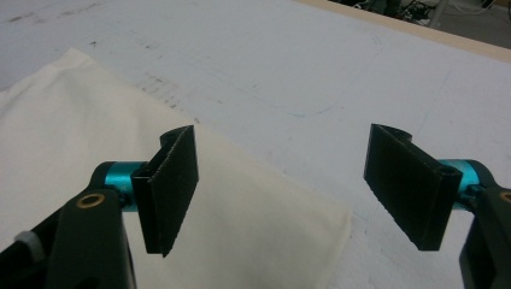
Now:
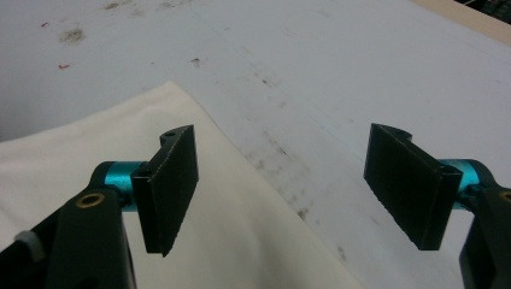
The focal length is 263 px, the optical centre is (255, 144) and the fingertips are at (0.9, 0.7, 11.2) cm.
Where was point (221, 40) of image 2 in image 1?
[113, 29]
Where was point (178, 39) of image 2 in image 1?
[78, 32]
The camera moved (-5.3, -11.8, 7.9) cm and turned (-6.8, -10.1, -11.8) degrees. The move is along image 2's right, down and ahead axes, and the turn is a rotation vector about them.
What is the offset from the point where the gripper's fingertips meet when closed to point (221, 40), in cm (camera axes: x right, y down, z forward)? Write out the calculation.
Same point in image 1: (113, 29)
Lens distortion: small
Corrected for the turn = (113, 29) rotated by (6.8, 10.1, 11.8) degrees = (190, -23)
Disparity in y = -23 - 40 = -63 px
Pixels from centre = -23 - 144 = -167 px
Depth = (focal length * move down - pixels from centre * move ahead) / disparity = (263 * (-11.8) - (-167) * 7.9) / (-63) = (-3103.4 - (-1319.3)) / (-63) = -1784.1 / (-63) = 28.3 cm
Right of the camera = (x - centre x) * depth / focal length = (221 - 255) * 28.3 / 263 = -3.7 cm
Down from the camera = (y - centre y) * depth / focal length = (40 - 144) * 28.3 / 263 = -11.2 cm
Offset = (right, down, depth) - fingertips = (-3.7, -11.2, 28.3) - (0.9, 0.7, 11.2) = (-4.6, -11.9, 17.1) cm
Would closing now pinch that exact spot? no
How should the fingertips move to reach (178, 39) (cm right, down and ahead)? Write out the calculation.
Same point in image 1: (78, 32)
Lens distortion: small
Corrected for the turn = (78, 32) rotated by (6.8, 10.1, 11.8) degrees = (158, -24)
Disparity in y = -24 - 39 = -63 px
Pixels from centre = -24 - 144 = -168 px
Depth = (focal length * move down - pixels from centre * move ahead) / disparity = (263 * (-11.8) - (-168) * 7.9) / (-63) = (-3103.4 - (-1327.2)) / (-63) = -1776.2 / (-63) = 28.2 cm
Right of the camera = (x - centre x) * depth / focal length = (178 - 255) * 28.2 / 263 = -8.3 cm
Down from the camera = (y - centre y) * depth / focal length = (39 - 144) * 28.2 / 263 = -11.3 cm
Offset = (right, down, depth) - fingertips = (-8.3, -11.3, 28.2) - (0.9, 0.7, 11.2) = (-9.2, -12.0, 17.0) cm
Would closing now pinch that exact spot? no
